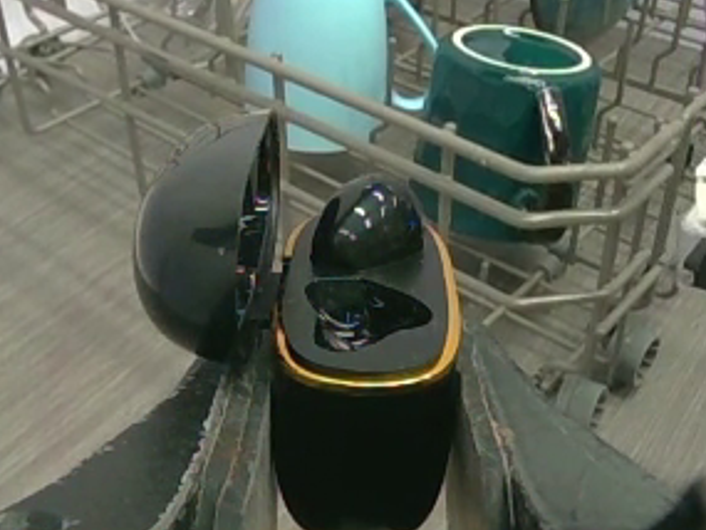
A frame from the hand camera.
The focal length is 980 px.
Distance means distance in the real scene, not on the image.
Q1. Distance of the spot at pixel x=201, y=404 relative to the spot at pixel x=147, y=231?
A1. 2.0 cm

Q2. So how far is the spot at pixel x=682, y=345 from the spot at pixel x=112, y=367?
A2. 28.0 cm

Q3. Depth estimate for the spot at pixel x=147, y=231, please.
A3. 10.8 cm

Q4. How far off is the spot at pixel x=684, y=132 from the spot at pixel x=600, y=523?
A4. 32.0 cm

Q5. Range to the spot at pixel x=600, y=523?
A5. 7.1 cm

Q6. How far away from the viewer does the spot at pixel x=8, y=18 sit?
A6. 67.3 cm

Q7. Quick one: depth of the spot at pixel x=682, y=345?
A7. 48.5 cm

Q8. Is the camera closer to the spot at pixel x=201, y=404 than to the spot at pixel x=112, y=367? Reply YES or NO.
A8. YES

